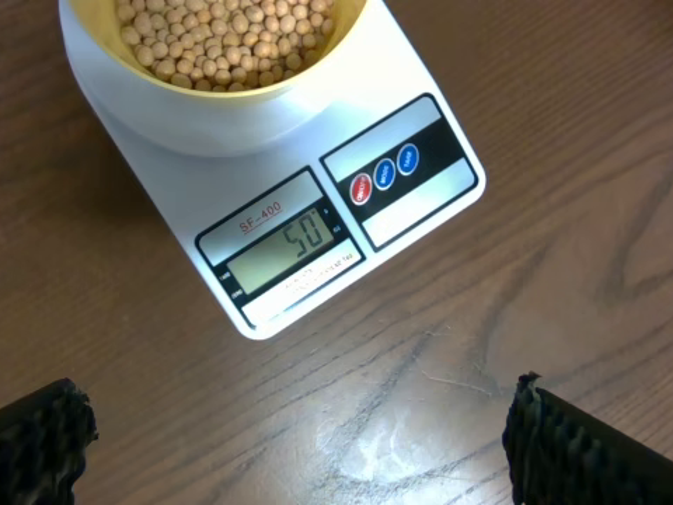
Input: Left or right of the claw is the blue button seen at (408, 155)?
Output: Right, judging by the image.
Input: What side-to-side motion aligns the claw with the scale seen at (293, 215)? Give it in cm.
Output: Something like 0.4 cm left.
Input: Tell me the horizontal and vertical moves to align the end effector with the pale yellow bowl seen at (100, 20). Give it in cm.
Output: Jog 7.5 cm left and 7.6 cm up.
